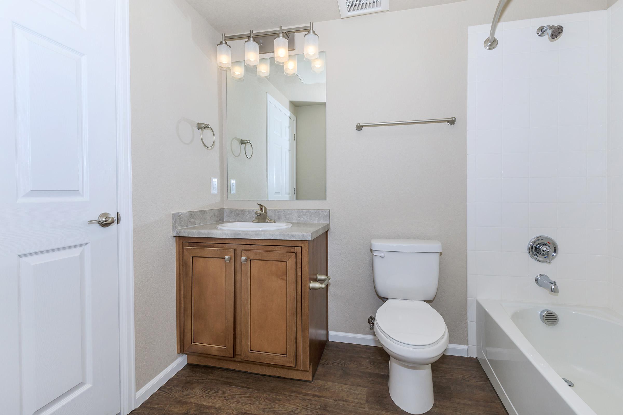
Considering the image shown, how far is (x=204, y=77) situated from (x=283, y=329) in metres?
1.75

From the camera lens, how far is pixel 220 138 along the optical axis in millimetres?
2264

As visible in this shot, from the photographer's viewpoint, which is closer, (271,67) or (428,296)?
(428,296)

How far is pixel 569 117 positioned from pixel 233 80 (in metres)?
2.27

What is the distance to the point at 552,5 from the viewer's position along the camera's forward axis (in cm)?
179

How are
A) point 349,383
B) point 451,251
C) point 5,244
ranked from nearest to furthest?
point 5,244, point 349,383, point 451,251

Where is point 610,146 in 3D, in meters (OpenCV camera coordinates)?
(1.73, -0.36, 1.70)

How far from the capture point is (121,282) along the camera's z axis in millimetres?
1396

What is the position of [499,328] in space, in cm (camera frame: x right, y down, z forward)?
(100, 65, 157)

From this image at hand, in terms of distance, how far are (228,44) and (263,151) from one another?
33.9 inches

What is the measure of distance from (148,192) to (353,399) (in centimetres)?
153

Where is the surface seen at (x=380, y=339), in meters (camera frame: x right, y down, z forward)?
(0.34, 0.66, 1.45)

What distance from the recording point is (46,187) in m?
1.11

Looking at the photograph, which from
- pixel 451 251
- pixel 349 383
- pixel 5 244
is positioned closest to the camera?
pixel 5 244

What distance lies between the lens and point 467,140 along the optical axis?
1.91m

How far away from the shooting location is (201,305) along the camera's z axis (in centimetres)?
175

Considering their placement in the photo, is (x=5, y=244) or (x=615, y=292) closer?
(x=5, y=244)

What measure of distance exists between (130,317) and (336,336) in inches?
53.0

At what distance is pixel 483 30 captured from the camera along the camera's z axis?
187 centimetres

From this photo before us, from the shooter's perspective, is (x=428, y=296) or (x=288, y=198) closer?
(x=428, y=296)

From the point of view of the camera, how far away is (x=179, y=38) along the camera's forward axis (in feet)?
5.82

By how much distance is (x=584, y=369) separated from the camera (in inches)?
61.4

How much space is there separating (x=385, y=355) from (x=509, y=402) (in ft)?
2.34
